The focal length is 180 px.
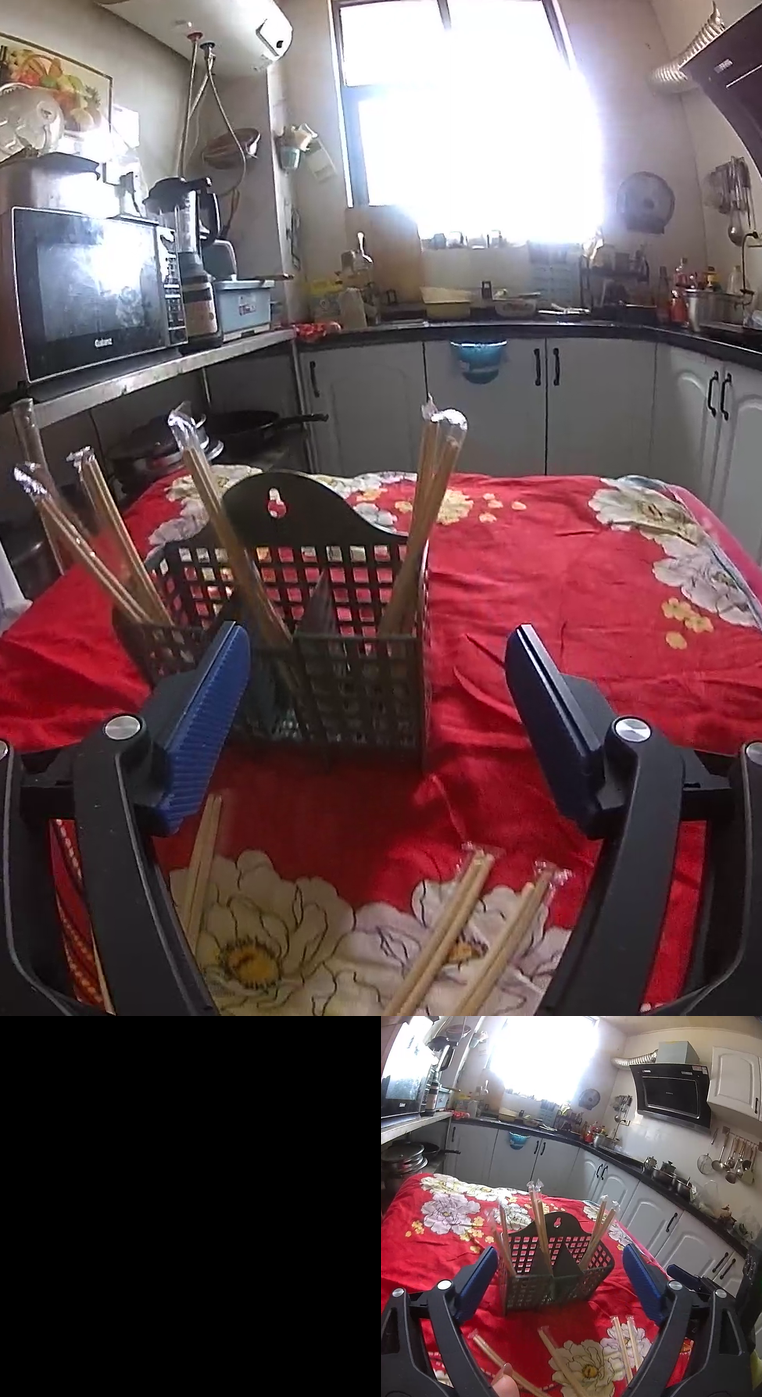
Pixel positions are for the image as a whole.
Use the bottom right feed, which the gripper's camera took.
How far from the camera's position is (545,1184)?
70.78 inches

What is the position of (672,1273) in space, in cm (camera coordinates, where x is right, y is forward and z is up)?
(14.8, 22.0, -9.6)

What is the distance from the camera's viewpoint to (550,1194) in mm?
1889

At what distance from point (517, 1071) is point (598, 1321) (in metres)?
2.274

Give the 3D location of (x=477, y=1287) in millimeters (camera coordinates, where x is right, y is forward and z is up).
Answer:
(-49, 80, -44)

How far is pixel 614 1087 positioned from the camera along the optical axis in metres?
2.059

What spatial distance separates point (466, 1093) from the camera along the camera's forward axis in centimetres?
136.3

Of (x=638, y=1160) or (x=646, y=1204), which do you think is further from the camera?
(x=638, y=1160)

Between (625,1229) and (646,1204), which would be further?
(646,1204)

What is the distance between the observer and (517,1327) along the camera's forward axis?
0.226 m

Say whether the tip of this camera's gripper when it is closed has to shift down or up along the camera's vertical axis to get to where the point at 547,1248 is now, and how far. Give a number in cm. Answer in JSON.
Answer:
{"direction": "down", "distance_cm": 3.0}

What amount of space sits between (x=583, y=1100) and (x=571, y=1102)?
159 mm

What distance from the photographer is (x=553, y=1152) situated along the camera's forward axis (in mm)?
1648

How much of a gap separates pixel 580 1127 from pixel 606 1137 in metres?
0.541

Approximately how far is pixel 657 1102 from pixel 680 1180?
85.9 centimetres

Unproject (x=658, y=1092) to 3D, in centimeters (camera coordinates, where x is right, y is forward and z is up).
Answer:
(85.8, 132.3, 107.3)

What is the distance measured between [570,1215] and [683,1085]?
5.147 ft

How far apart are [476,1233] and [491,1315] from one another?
207mm

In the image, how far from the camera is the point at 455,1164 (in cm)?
128.1

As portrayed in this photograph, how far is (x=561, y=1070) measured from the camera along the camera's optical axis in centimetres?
176.1

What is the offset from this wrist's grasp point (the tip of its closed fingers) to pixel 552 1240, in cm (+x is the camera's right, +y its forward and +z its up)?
(-2.1, 16.6, -2.4)

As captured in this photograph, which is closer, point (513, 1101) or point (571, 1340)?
point (571, 1340)

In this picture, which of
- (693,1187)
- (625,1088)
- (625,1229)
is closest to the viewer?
(625,1229)

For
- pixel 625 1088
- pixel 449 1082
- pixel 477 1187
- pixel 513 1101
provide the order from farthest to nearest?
1. pixel 625 1088
2. pixel 513 1101
3. pixel 449 1082
4. pixel 477 1187

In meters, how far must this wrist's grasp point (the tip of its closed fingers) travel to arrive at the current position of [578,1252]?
0.212

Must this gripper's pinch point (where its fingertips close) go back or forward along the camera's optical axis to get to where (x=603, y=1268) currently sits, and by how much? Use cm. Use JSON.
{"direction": "forward", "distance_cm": 14.6}

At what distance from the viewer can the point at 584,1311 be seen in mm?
300
